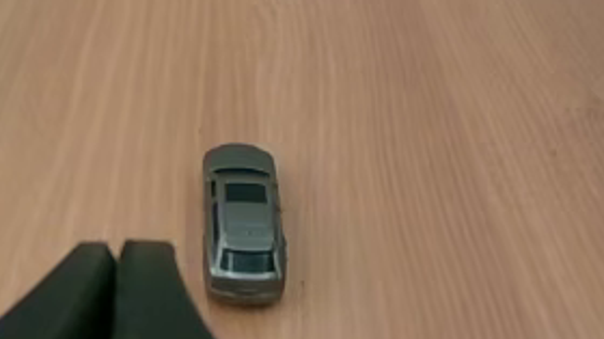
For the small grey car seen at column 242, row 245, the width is 1 inch.
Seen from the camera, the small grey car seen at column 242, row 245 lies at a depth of 10 inches.
